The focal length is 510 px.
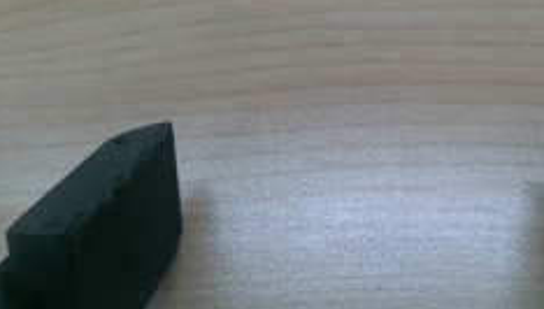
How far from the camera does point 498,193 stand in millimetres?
106

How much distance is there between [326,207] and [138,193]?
44mm

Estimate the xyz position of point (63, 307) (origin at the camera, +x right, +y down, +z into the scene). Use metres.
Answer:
(-0.025, 0.019, 0.067)

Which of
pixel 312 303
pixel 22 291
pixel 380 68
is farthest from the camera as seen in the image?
pixel 380 68

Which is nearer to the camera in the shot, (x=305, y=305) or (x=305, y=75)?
(x=305, y=305)

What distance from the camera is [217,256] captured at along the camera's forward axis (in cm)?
10.8

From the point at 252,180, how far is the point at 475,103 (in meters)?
0.056

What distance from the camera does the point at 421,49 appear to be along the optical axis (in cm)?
12.3

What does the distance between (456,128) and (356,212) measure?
0.031m

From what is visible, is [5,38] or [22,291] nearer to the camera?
[22,291]

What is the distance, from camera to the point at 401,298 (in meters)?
0.100

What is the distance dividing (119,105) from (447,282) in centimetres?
8.4

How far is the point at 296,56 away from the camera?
12.6 centimetres

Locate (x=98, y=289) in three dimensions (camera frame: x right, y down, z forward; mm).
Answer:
(-22, 17, 70)

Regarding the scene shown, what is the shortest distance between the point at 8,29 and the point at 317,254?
99mm

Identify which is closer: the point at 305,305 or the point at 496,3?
the point at 305,305

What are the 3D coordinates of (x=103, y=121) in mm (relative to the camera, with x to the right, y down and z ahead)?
(-39, -8, 123)

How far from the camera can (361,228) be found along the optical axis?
0.107 metres

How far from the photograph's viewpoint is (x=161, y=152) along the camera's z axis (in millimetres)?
86

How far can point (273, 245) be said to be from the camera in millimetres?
107

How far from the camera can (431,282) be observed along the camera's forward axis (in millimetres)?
101

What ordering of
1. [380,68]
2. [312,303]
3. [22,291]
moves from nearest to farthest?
[22,291]
[312,303]
[380,68]
